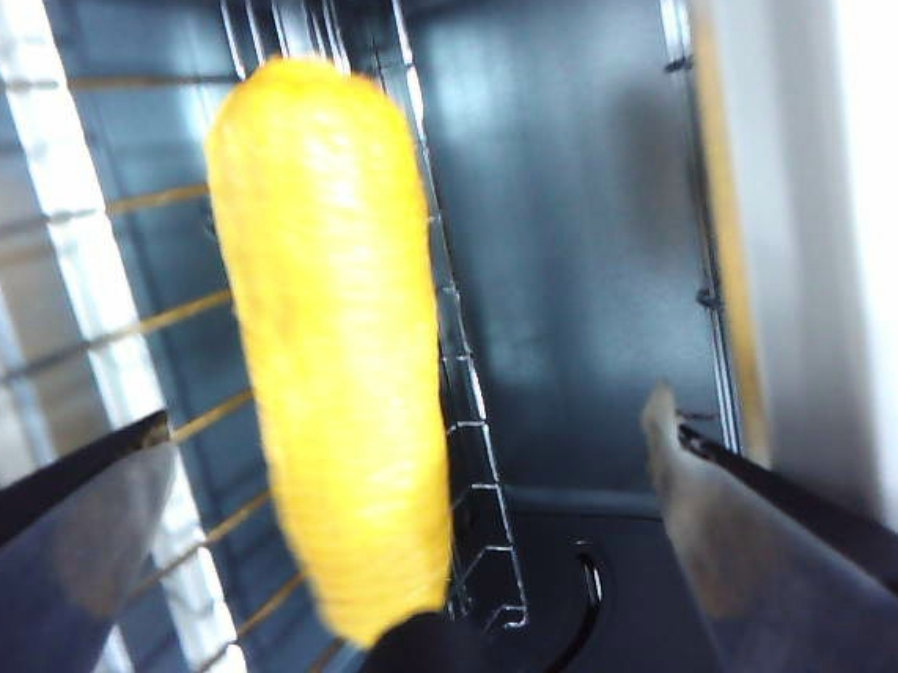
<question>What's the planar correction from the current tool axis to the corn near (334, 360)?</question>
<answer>Left 1.5 cm; up 1.5 cm</answer>
